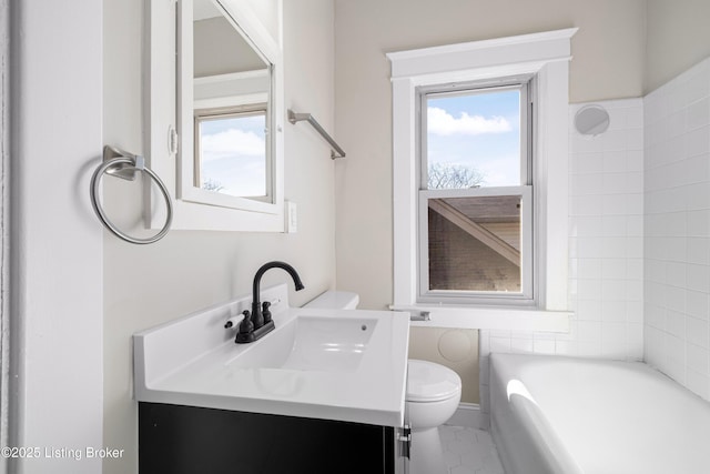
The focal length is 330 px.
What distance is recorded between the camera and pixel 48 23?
0.46 metres

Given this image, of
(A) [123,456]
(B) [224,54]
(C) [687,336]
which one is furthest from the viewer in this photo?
(C) [687,336]

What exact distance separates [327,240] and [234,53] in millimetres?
1157

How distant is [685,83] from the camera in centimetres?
151

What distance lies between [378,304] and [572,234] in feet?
3.78

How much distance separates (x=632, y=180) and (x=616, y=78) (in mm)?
555

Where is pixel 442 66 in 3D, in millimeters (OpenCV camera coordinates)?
(505, -991, 1942)

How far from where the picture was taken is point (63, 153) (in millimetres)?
486

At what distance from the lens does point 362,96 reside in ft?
6.79

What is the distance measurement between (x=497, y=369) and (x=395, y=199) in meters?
1.07

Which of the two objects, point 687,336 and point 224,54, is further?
point 687,336

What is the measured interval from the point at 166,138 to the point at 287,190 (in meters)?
0.68

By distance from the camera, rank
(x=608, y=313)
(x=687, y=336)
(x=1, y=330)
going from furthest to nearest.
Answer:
(x=608, y=313)
(x=687, y=336)
(x=1, y=330)

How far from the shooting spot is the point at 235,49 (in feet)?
3.17

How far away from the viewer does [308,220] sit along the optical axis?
1.65 meters

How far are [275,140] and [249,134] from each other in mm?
168

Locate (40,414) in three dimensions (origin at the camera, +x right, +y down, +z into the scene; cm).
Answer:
(-42, 24, 45)

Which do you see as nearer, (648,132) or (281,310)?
(281,310)

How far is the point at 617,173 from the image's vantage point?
1.80m

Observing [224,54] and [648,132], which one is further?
[648,132]

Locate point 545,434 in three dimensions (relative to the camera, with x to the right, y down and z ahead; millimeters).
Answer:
(639, 663, 1125)

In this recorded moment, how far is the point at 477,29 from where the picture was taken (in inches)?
75.7

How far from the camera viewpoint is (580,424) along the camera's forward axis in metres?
1.53
